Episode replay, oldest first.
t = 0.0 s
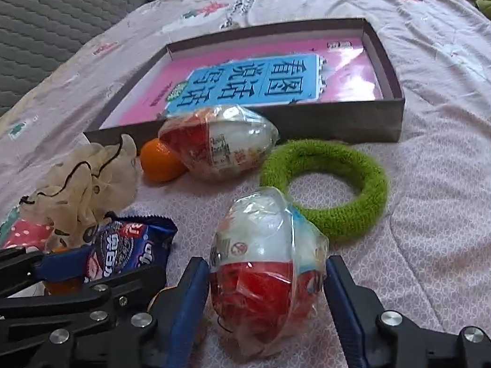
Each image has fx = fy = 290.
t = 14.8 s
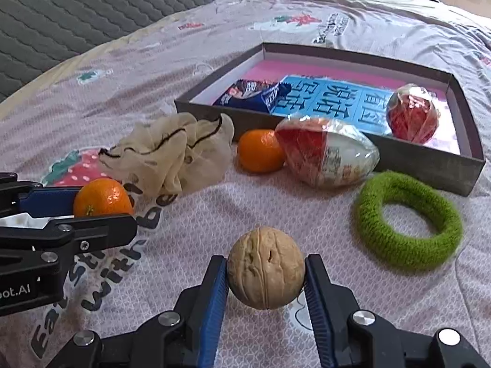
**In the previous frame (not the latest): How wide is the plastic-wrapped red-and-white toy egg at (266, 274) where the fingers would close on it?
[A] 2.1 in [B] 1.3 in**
A

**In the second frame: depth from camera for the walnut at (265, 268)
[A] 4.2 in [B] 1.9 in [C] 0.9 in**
A

